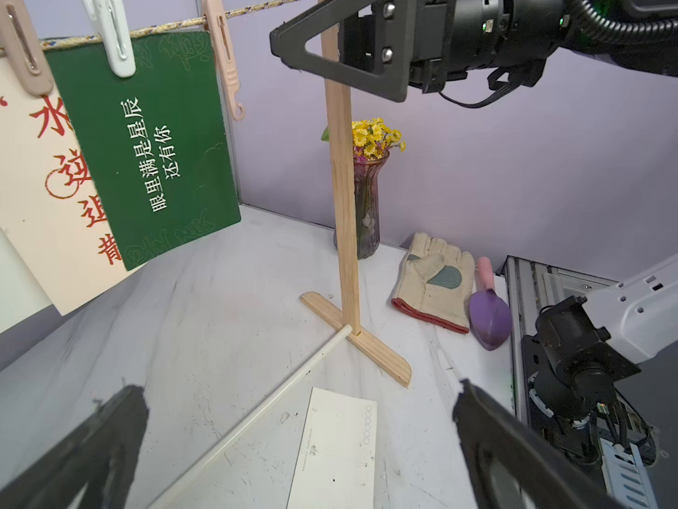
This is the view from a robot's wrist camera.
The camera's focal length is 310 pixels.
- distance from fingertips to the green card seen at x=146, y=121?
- 7.5 inches
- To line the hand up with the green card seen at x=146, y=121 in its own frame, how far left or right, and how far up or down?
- 4.1 inches left; 2.0 inches up
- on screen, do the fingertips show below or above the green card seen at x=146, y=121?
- below
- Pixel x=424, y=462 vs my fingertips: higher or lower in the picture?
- lower
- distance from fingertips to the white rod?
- 15.1 inches
